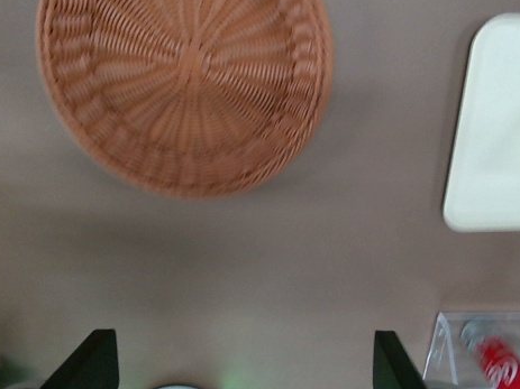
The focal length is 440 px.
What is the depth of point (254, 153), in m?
0.499
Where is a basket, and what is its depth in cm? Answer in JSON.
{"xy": [184, 43], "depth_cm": 46.4}
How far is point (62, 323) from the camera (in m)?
0.629
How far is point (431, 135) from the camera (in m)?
0.534
